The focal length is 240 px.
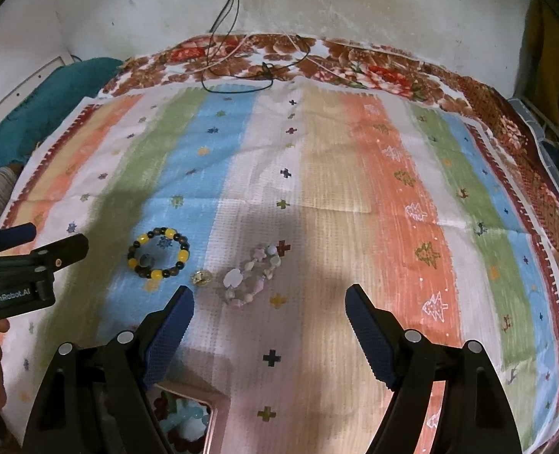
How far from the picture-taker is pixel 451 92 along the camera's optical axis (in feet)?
1.75

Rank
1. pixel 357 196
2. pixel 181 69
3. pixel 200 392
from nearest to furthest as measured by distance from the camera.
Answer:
pixel 200 392 → pixel 357 196 → pixel 181 69

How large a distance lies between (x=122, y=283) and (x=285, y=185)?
0.791ft

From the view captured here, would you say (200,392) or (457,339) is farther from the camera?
(457,339)

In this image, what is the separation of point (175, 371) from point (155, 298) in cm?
8.3

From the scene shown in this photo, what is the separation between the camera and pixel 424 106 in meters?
0.50

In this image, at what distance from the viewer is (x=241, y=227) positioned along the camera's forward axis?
0.27 m

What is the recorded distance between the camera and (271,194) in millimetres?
300

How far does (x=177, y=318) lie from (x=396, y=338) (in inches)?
3.66

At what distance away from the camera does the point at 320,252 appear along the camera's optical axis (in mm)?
255

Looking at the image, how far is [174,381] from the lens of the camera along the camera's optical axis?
0.17 metres

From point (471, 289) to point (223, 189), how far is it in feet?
1.20

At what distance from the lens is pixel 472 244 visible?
0.27 m

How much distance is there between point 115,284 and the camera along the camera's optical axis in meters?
0.23

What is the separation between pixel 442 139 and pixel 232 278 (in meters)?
0.53

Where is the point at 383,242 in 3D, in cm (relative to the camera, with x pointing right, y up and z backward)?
(12.6, -1.8, -26.6)

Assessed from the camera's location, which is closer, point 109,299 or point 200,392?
point 200,392

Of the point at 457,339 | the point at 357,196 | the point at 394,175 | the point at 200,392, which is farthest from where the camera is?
the point at 394,175

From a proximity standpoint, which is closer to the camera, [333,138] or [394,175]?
[394,175]

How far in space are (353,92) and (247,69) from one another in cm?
31.0

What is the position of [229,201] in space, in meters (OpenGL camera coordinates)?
(-0.063, 0.032, -0.293)

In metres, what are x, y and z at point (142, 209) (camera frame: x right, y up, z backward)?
(-0.191, 0.025, -0.290)

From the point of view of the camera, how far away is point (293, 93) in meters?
0.47
